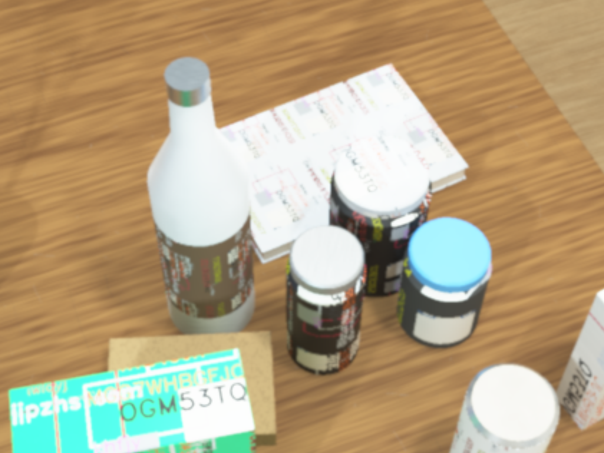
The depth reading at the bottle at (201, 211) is 82.4 centimetres.
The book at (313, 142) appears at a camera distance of 108.2 centimetres.
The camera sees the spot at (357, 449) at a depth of 92.7 centimetres.
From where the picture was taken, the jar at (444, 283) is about 89.5 centimetres away.
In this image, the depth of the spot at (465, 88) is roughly 114.7 centimetres.
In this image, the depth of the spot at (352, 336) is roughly 92.2 centimetres.
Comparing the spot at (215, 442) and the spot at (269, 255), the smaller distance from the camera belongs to the spot at (215, 442).
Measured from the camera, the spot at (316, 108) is 110.6 centimetres away.
